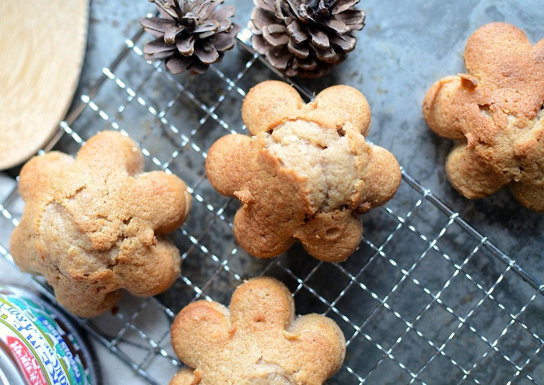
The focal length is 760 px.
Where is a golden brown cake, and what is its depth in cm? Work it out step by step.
Pixel: (302, 170)
Edge pixels: (206, 167), (400, 172)
Apparent span = √((400 - 206)² + (172 - 167)²) = 194 px
Actual span ≈ 7.4 cm
Depth = focal length × actual span / apparent span = 760 × 7.4 / 194 = 29.0 cm
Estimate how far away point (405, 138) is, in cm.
32.7
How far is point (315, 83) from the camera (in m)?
0.328
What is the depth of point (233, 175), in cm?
29.6
